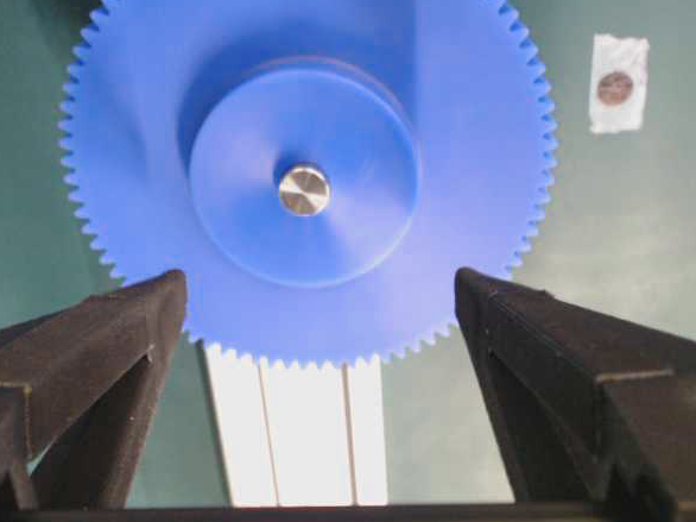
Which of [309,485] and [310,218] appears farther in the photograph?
[309,485]

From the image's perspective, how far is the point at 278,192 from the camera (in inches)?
7.00

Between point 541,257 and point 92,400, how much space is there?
0.19 m

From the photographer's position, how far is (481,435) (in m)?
0.31

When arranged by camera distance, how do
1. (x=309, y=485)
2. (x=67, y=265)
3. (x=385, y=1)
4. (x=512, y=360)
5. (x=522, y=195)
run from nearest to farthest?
(x=512, y=360)
(x=385, y=1)
(x=522, y=195)
(x=67, y=265)
(x=309, y=485)

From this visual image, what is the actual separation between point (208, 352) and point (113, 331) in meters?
0.16

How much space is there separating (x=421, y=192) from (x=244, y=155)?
0.04 m

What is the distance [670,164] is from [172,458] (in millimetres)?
223

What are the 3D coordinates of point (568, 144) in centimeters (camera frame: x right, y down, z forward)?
(7.4, -3.9, 25.4)

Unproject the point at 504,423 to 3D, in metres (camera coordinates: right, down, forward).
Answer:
(0.028, 0.029, 0.135)

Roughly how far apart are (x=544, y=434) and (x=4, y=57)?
0.670ft

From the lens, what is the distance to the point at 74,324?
4.82 inches

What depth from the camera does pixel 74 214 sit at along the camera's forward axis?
26.6 cm

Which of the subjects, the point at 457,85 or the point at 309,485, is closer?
the point at 457,85

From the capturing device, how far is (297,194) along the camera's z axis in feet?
0.57

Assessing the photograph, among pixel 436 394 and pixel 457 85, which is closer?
pixel 457 85

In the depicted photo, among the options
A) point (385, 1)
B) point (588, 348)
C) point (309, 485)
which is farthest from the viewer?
point (309, 485)

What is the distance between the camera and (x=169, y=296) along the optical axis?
153 mm

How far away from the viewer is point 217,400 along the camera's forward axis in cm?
29.6

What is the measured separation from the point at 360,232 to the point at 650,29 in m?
0.12

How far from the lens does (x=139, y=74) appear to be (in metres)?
0.18

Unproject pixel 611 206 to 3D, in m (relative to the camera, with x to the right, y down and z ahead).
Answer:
(0.092, -0.019, 0.264)

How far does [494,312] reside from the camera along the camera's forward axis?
13.6 cm
